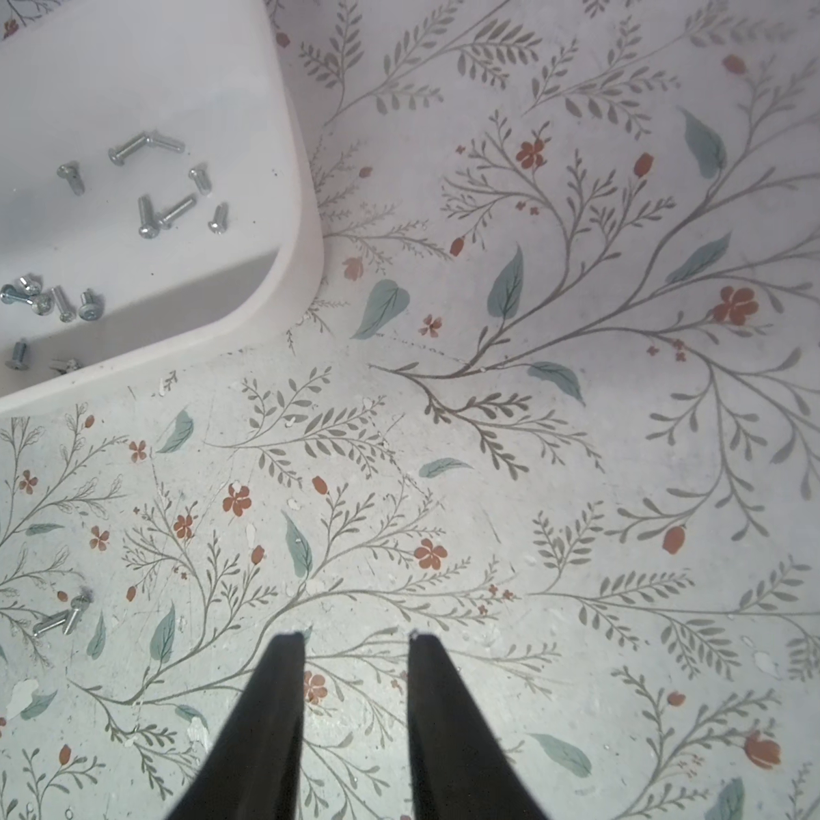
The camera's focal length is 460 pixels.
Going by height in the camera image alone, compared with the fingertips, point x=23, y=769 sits lower.
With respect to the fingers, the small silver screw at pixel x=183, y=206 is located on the left.
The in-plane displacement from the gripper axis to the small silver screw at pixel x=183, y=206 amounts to 3.9 inches left and 2.5 inches up.
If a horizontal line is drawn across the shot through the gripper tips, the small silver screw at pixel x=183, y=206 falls above it.
